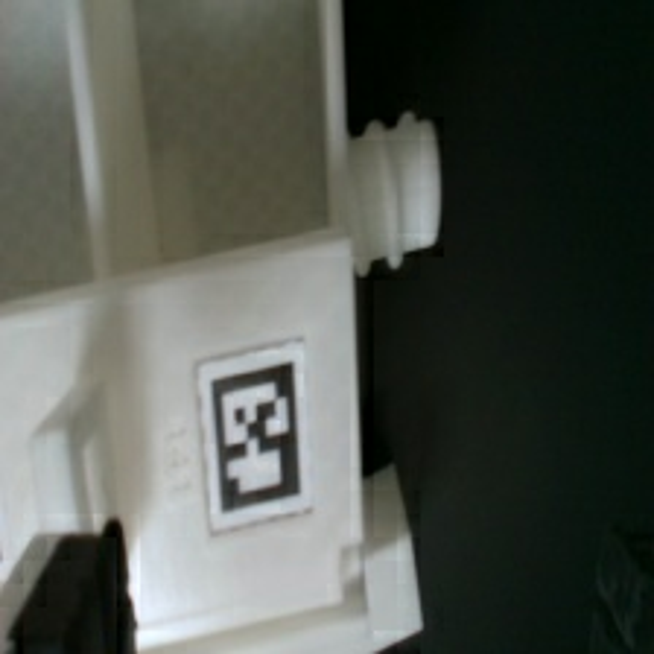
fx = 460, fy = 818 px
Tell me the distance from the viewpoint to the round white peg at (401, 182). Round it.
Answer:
It's roughly 5 in from the lens.
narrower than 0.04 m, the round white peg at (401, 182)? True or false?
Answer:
True
